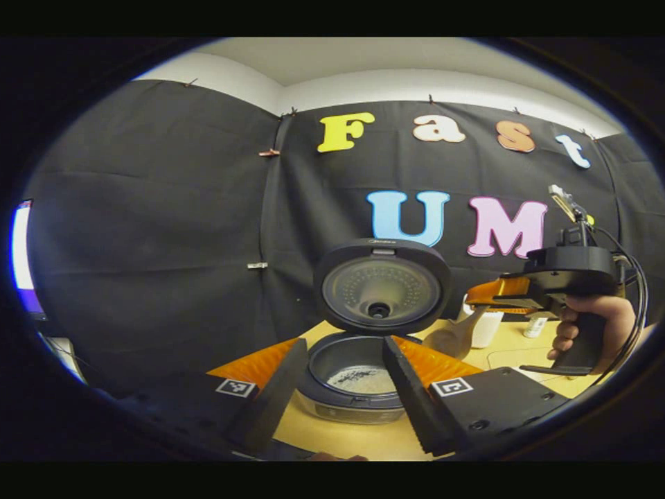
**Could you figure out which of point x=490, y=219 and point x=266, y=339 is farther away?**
Point x=266, y=339.

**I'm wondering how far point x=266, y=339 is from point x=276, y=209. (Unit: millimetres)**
Roughly 840 mm.

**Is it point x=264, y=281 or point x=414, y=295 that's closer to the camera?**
Point x=414, y=295.

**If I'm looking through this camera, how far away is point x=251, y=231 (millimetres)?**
Roughly 1048 mm.

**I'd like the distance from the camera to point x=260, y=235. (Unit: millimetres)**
Roughly 1099 mm.

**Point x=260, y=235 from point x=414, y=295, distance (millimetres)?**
Roughly 912 mm.

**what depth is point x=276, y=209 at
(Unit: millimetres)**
Roughly 1066 mm.

